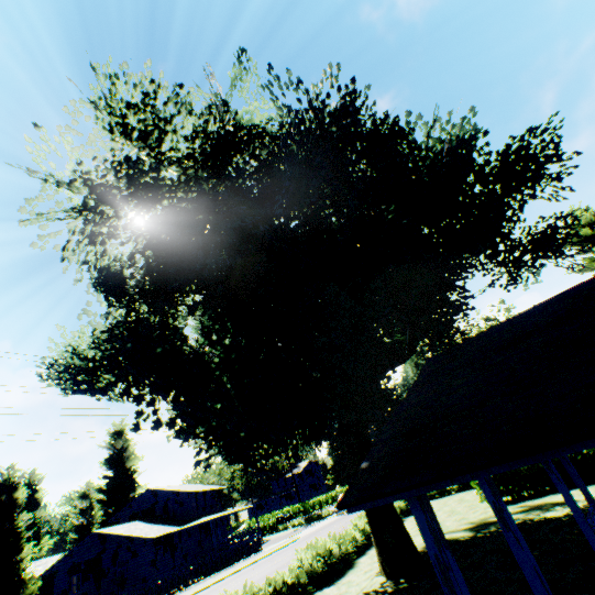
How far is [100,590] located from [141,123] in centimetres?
4222

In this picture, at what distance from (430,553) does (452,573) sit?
26 cm

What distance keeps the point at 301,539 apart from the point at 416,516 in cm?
3827

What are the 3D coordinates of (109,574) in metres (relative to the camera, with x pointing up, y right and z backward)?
(-26.96, -18.45, -34.08)

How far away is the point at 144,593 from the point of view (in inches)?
1020

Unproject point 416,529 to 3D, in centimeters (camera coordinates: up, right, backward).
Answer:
(-1420, 725, -2216)

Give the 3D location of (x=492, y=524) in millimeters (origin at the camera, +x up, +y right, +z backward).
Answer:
(-10912, 9377, -17578)

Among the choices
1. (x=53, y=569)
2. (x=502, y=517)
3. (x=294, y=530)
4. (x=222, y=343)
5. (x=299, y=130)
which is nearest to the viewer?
(x=502, y=517)

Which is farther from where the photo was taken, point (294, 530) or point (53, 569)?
point (294, 530)

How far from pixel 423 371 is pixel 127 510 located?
52354 millimetres

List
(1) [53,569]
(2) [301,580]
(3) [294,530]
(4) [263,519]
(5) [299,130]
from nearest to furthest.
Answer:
1. (5) [299,130]
2. (2) [301,580]
3. (1) [53,569]
4. (3) [294,530]
5. (4) [263,519]

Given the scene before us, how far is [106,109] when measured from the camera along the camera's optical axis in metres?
14.4

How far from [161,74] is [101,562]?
142ft

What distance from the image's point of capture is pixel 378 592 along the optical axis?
524 inches

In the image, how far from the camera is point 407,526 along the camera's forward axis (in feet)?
79.3

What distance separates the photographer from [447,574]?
3.95 m

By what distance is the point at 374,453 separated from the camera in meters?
5.20

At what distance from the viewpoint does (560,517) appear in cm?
1507

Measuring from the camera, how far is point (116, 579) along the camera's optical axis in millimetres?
23181

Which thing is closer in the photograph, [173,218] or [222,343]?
[222,343]

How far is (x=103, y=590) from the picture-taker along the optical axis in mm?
33617

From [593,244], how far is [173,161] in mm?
40478

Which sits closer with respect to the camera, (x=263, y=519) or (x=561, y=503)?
(x=561, y=503)
